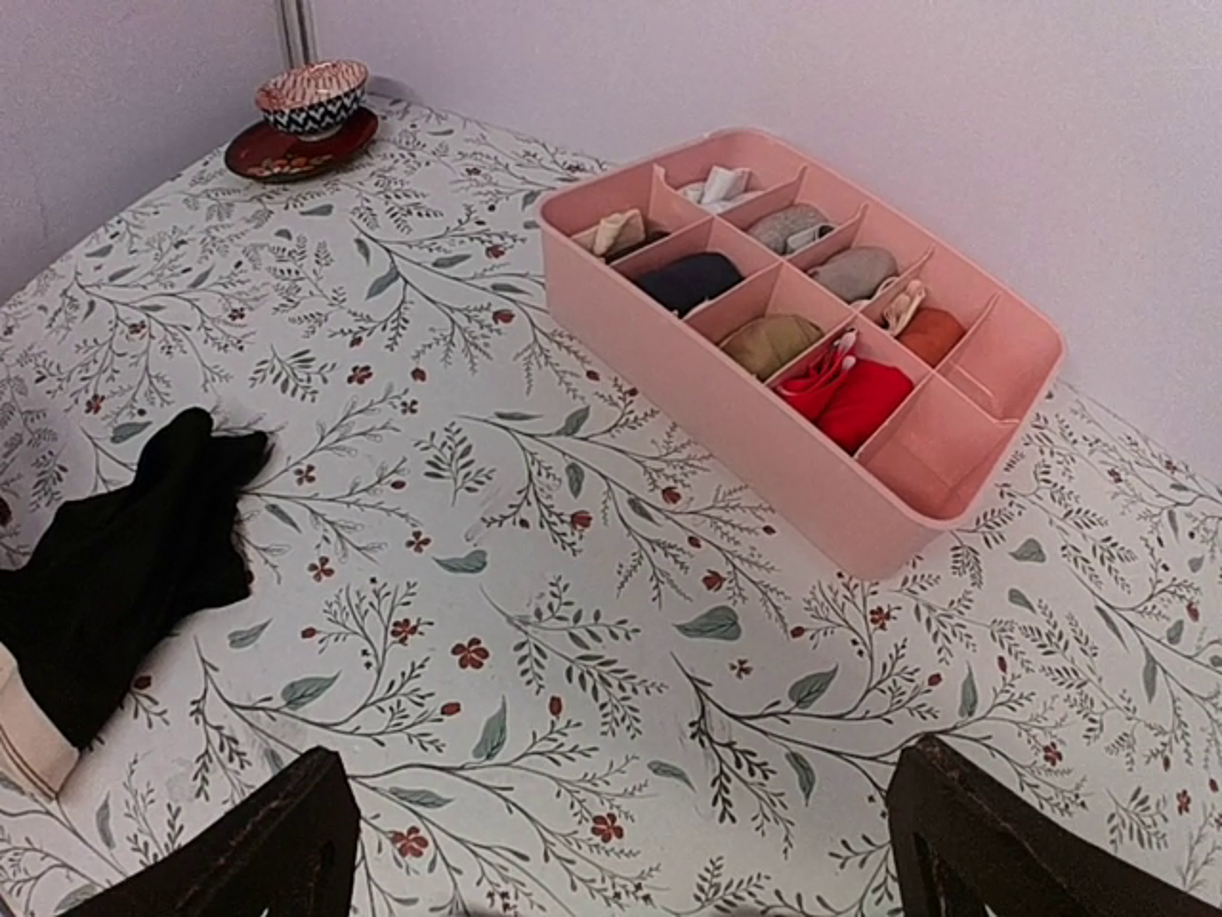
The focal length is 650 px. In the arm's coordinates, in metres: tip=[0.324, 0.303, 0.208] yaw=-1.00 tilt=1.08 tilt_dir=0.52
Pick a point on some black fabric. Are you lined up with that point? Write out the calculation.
Black fabric: pixel (142, 554)
Where the gripper would land if lowered vertically: (579, 841)
Offset right in the picture: about -0.226 m
Offset up in the picture: about 0.107 m
Picture right, in the arm's axes = (cos(yaw), sin(yaw)) = (cos(-1.00), sin(-1.00)) = (0.540, -0.841)
Picture up, in the arm's axes = (-sin(yaw), cos(yaw)) = (0.841, 0.540)
Move = offset right * picture right + offset up * picture up = -0.226 * (0.540, -0.841) + 0.107 * (0.841, 0.540) = (-0.032, 0.248) m
Goal = tip + move = (0.324, 0.303) + (-0.032, 0.248) = (0.292, 0.551) m
Distance to move = sqrt((-0.032)^2 + 0.248^2) = 0.250 m
Lined up (within 0.02 m)? 0.250 >= 0.02, so no
